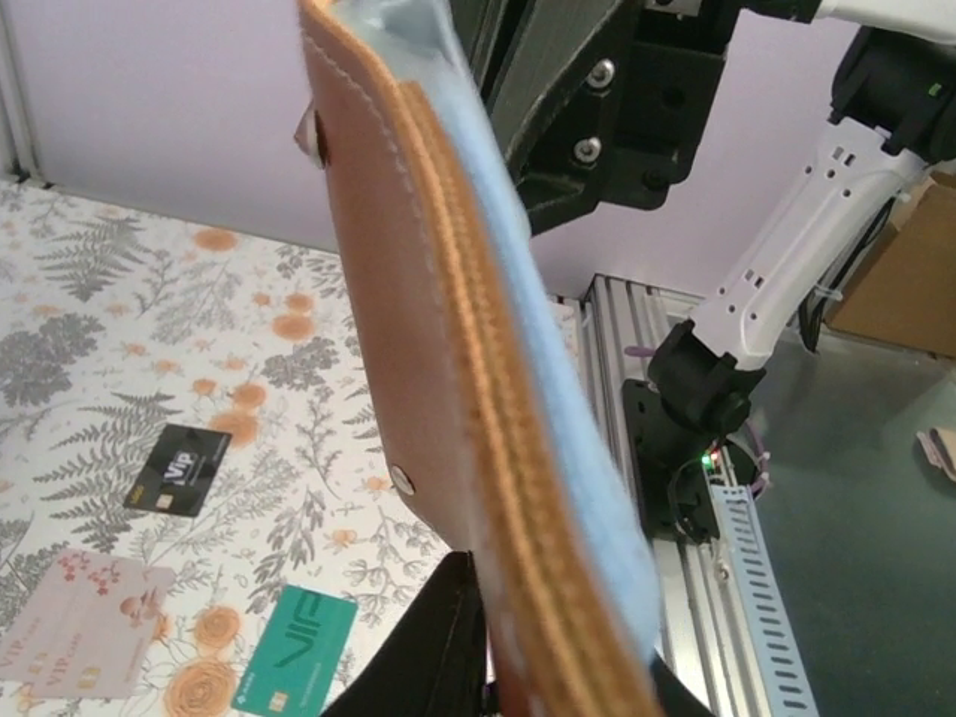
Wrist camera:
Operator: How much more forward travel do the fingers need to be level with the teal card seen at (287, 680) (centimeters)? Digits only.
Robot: 21
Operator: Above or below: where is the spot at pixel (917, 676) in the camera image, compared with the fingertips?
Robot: below
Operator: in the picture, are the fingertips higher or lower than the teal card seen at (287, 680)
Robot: higher
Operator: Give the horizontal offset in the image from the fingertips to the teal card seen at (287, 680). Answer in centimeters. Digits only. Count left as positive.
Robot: 14
